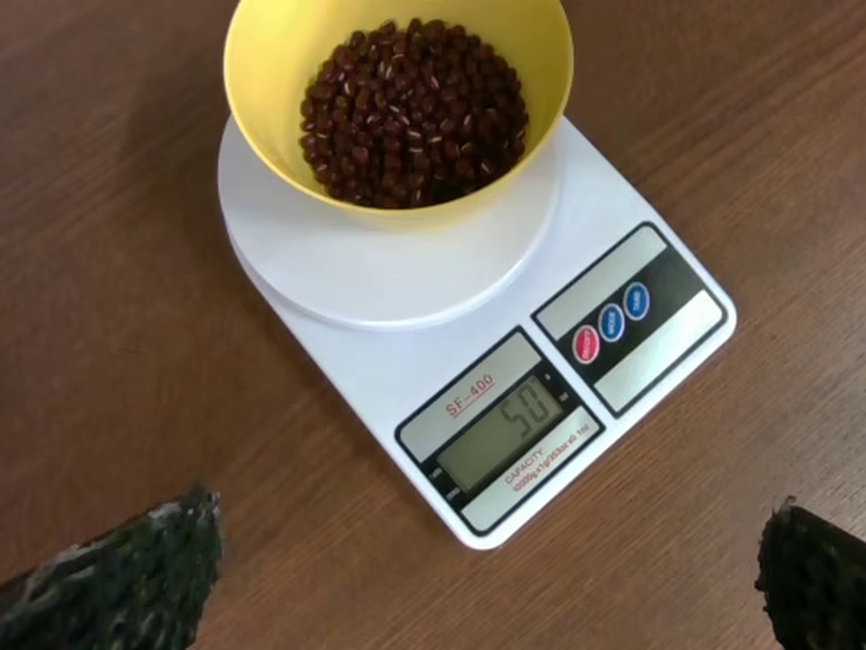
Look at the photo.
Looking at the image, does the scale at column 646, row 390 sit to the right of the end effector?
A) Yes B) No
A
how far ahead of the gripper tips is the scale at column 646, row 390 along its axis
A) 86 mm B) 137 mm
B
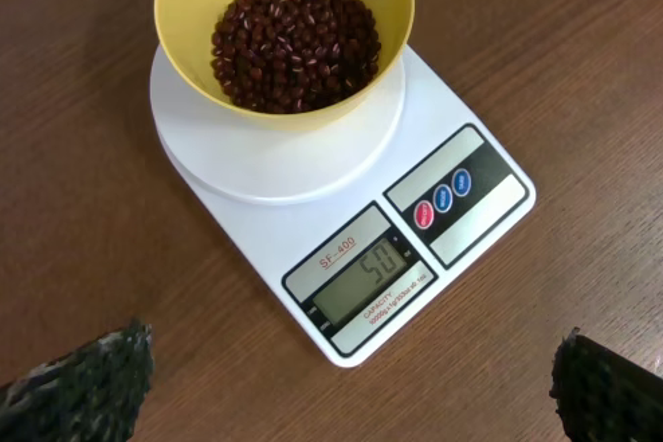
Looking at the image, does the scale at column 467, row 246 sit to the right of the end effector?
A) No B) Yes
B
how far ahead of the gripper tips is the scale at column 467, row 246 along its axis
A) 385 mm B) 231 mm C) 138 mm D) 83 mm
C
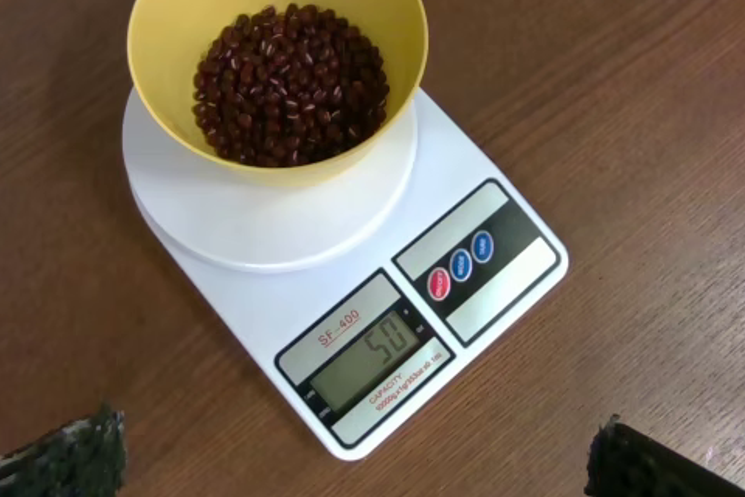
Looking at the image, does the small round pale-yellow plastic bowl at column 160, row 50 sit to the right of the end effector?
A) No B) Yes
A
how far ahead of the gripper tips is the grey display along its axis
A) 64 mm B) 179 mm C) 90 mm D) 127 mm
D
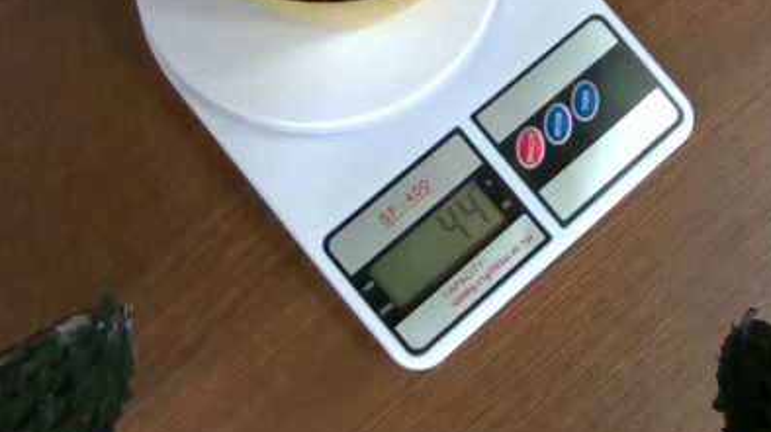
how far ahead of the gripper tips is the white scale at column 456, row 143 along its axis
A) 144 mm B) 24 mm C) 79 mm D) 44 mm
A
